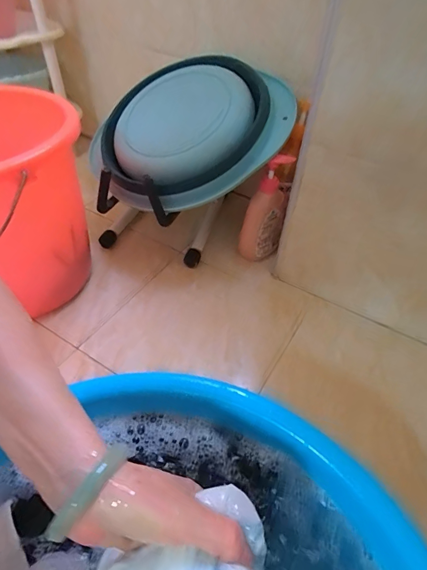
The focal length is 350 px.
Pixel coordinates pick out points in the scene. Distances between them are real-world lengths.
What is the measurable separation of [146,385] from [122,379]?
27 millimetres

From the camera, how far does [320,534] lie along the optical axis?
0.320 meters

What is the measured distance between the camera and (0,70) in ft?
3.347

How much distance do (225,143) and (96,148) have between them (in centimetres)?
28.3

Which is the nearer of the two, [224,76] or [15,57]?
[224,76]

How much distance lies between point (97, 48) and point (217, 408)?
966 millimetres

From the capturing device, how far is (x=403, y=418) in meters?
0.544

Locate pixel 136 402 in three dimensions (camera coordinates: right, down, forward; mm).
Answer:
(-83, 126, 380)

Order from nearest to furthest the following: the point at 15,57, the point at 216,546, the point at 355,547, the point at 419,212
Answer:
the point at 216,546, the point at 355,547, the point at 419,212, the point at 15,57

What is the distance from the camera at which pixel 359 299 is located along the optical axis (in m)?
0.651

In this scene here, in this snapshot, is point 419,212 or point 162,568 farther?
point 419,212

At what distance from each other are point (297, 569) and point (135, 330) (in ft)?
1.384

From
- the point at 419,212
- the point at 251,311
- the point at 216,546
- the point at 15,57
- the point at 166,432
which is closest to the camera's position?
the point at 216,546

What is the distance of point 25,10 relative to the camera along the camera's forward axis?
0.828 meters

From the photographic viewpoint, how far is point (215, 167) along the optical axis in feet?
2.120

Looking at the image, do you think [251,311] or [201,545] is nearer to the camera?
[201,545]

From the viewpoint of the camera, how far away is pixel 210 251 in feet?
2.750

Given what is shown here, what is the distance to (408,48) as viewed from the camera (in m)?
0.384

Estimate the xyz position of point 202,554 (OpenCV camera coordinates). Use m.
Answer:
(-0.007, 0.169, 0.222)

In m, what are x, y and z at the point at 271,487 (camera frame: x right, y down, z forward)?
(0.057, 0.196, 0.343)

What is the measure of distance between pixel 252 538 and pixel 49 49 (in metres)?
1.039

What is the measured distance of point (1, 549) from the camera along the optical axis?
30.5 cm

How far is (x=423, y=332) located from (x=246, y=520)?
0.517 meters
